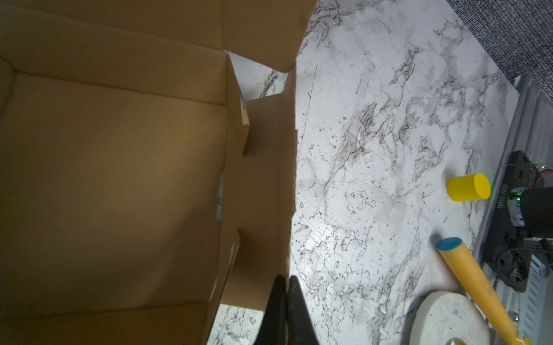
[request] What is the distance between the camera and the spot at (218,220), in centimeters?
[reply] approx. 15.2 centimeters
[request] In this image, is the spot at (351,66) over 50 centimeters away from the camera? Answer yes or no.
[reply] no
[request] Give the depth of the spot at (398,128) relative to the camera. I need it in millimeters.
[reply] approx. 247 millimeters
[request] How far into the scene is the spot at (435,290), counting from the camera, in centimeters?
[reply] approx. 21.5 centimeters
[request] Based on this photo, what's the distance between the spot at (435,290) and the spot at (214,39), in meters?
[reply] approx. 0.304 meters
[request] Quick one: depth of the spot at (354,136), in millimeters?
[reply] approx. 221 millimeters
